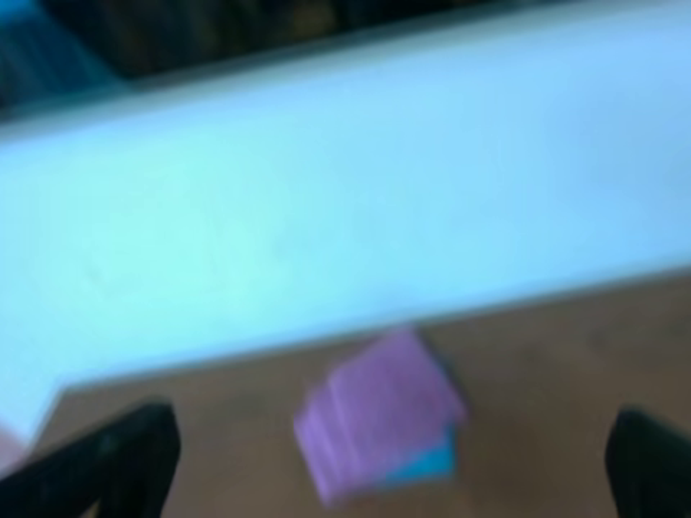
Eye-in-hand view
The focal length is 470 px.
Input: I'd like to know the width of the purple cloth. In cm, please. Answer in JSON.
Output: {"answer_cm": 12.7}
Input: distance from camera to the purple cloth? In cm, please. Answer in JSON.
Output: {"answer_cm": 50.6}
Input: How long is the purple cloth, measured along its longest visible side? In cm, please. Answer in JSON.
Output: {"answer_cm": 18.5}
